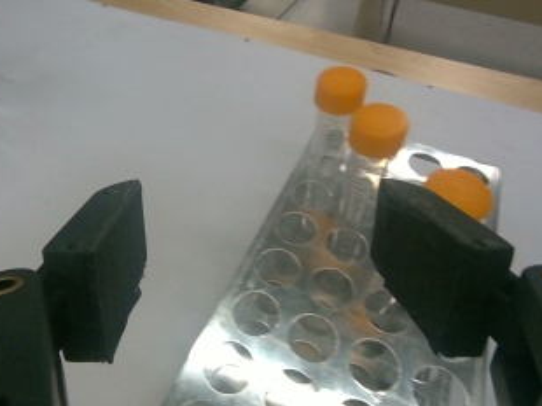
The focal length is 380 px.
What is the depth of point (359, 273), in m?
0.161
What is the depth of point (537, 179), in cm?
29.5
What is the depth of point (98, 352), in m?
0.075
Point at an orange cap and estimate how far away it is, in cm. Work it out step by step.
Location: (341, 81)
Edge pixels: (317, 91), (364, 91)
Span in the image = 364 - 317 = 47 px
Real span ≈ 1.9 cm
Depth = focal length · real span / span in the image = 380 · 1.9 / 47 = 15.4 cm
